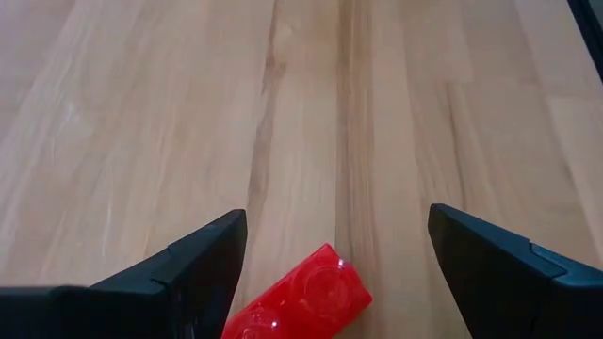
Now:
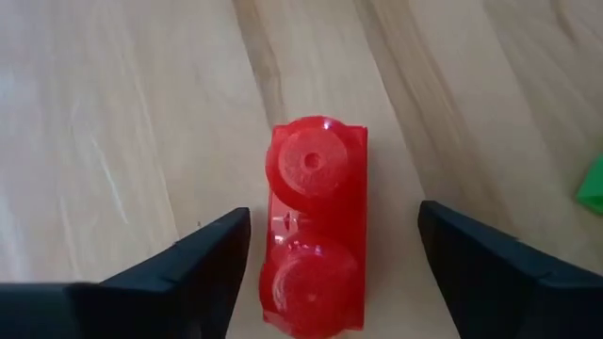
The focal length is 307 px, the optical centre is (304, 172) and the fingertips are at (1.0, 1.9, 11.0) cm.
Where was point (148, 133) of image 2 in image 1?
[153, 197]
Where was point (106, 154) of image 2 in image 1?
[115, 199]
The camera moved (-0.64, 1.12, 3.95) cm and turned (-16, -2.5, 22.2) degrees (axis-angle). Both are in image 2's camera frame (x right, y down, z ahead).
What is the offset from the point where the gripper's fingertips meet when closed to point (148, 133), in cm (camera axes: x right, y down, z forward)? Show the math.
In image 1: (153, 197)
Lens distortion: small
Corrected for the turn = (153, 197) rotated by (16, 2.5, -22.2) degrees = (174, 165)
Parallax in y = 165 − 133 = 32 px
Pixels from centre = 165 − 172 = -7 px
Depth = (focal length × move down − pixels from centre × move ahead) / parallax = (307 × 1.12 − (-7) × 3.95) / 32 = (343.84 − (-27.65)) / 32 = 371.49 / 32 = 11.6 cm
Right of the camera = (x − centre x) × depth / focal length = (148 − 304) × 11.6 / 307 = -5.9 cm
Down from the camera = (y − centre y) × depth / focal length = (133 − 172) × 11.6 / 307 = -1.5 cm
Offset = (right, down, depth) − fingertips = (-5.9, -1.5, 11.6) − (1.0, 1.9, 11.0) = (-6.9, -3.4, 0.6) cm
Would the fingertips close on that exact spot? no
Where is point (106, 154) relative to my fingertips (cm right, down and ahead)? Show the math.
In image 1: (115, 199)
Lens distortion: small
Corrected for the turn = (115, 199) rotated by (16, 2.5, -22.2) degrees = (143, 180)
Parallax in x = 143 − 106 = 37 px
Pixels from centre = 143 − 304 = -161 px
Depth = (focal length × move right − pixels from centre × move ahead) / parallax = (307 × (-0.64) − (-161) × 3.95) / 37 = (-196.48 − (-635.95)) / 37 = 439.47 / 37 = 11.9 cm
Right of the camera = (x − centre x) × depth / focal length = (106 − 304) × 11.9 / 307 = -7.7 cm
Down from the camera = (y − centre y) × depth / focal length = (154 − 172) × 11.9 / 307 = -0.7 cm
Offset = (right, down, depth) − fingertips = (-7.7, -0.7, 11.9) − (1.0, 1.9, 11.0) = (-8.7, -2.6, 0.9) cm
Would the fingertips close on that exact spot? no
